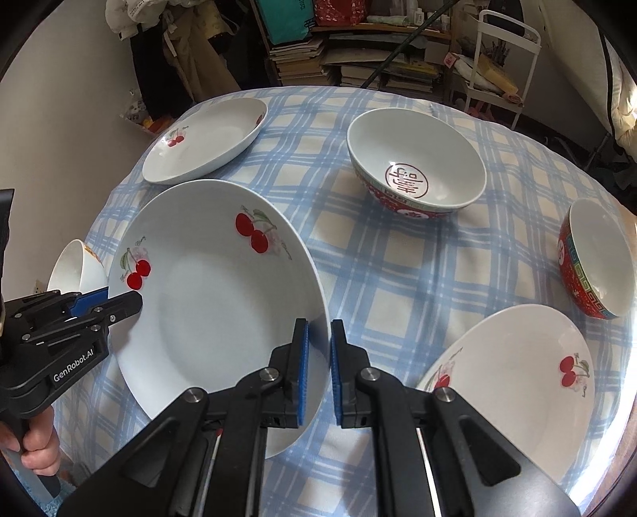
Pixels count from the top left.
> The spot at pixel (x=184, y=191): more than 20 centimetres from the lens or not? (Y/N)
N.
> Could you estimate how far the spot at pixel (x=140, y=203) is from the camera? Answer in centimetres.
26.3 centimetres.
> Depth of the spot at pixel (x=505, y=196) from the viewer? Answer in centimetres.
17.7 centimetres.
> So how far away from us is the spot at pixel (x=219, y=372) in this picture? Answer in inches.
5.7 inches.
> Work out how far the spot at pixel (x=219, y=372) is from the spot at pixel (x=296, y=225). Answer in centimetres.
12.7 centimetres.
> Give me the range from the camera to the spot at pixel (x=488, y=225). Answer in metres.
0.168 metres.
